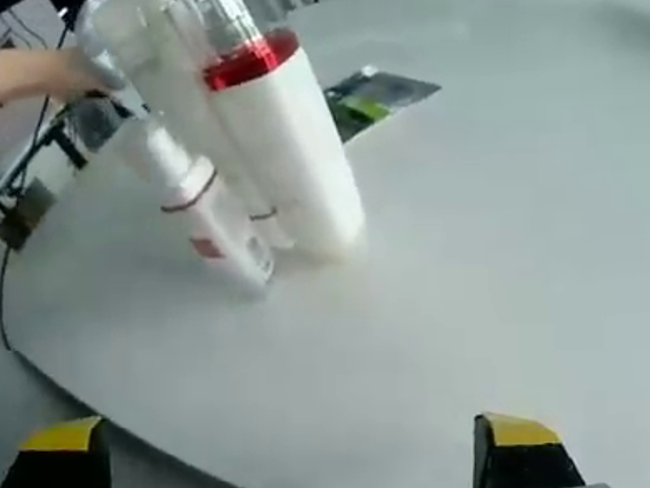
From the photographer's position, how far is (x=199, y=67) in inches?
5.57

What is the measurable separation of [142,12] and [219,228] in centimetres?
11.7

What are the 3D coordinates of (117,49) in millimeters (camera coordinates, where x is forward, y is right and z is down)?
(141, -104, -105)

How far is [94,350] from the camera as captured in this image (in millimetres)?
230

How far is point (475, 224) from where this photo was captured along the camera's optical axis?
19.8 centimetres

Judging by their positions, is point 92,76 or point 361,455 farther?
point 92,76

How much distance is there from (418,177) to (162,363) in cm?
21.3

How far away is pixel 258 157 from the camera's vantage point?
6.26 inches

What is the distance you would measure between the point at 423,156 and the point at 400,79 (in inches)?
5.95

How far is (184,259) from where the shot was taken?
26.5 cm

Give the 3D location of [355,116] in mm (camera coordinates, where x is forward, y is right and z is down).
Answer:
(320, 30, -121)

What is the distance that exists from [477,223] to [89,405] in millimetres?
290

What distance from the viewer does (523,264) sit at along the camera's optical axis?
0.555 ft

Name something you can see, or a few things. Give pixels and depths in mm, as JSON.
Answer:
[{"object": "slim ringed bottle", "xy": [206, 214], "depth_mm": 162}, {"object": "tube", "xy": [147, 32], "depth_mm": 132}, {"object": "red-banded bottle", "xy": [279, 142], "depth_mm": 152}]

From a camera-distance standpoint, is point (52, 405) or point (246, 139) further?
point (52, 405)

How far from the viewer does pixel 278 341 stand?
0.19 meters

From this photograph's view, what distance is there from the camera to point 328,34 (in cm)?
60.1

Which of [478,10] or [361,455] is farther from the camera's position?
[478,10]
